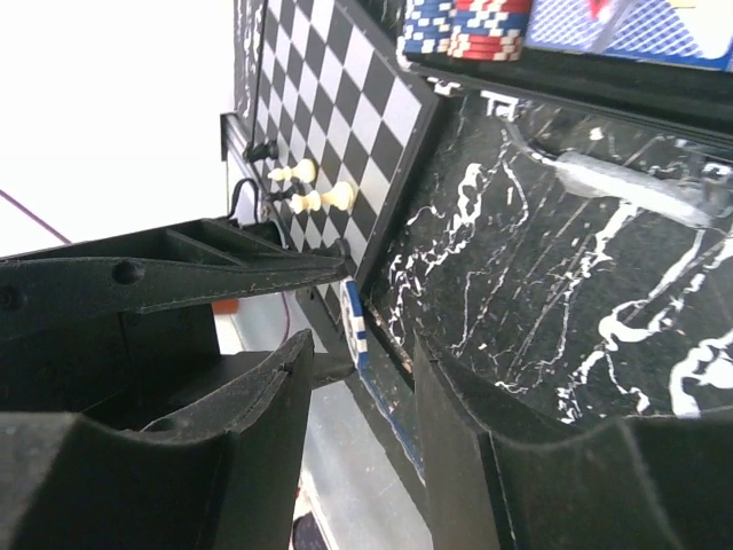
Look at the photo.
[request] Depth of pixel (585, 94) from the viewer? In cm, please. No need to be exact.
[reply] I'd estimate 18 centimeters.
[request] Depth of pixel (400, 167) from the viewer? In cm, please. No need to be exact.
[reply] I'd estimate 34 centimeters.
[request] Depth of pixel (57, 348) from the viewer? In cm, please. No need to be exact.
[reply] I'd estimate 16 centimeters.
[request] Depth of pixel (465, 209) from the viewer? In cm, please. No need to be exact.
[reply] I'd estimate 32 centimeters.
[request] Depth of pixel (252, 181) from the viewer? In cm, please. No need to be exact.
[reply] I'd estimate 66 centimeters.
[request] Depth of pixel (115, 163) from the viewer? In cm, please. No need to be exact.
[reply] I'd estimate 77 centimeters.
